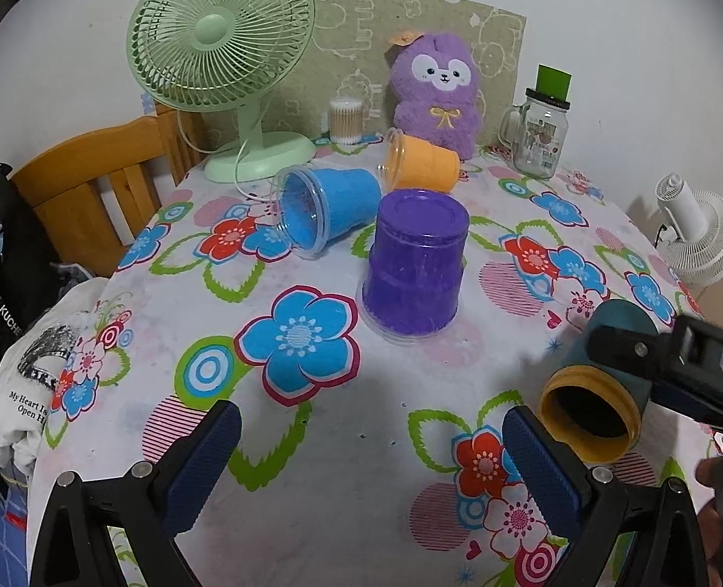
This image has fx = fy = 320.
<question>Point to an orange cup, then give the depth in centimeters. Write n/a for anything that's not in the picture.</question>
<answer>(x=418, y=165), 31.4 centimeters</answer>
<question>Find the floral tablecloth and give the pixel. Write n/a for anything that's not in the picture.</question>
<answer>(x=316, y=417)</answer>
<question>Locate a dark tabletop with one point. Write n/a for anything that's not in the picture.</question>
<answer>n/a</answer>
<question>Estimate how far from the lens the purple plush toy is. Write n/a for anything that's not in the picture.</question>
<answer>38.0 centimeters</answer>
<question>Is there a purple cup in this image? Reply YES or NO.</question>
<answer>YES</answer>
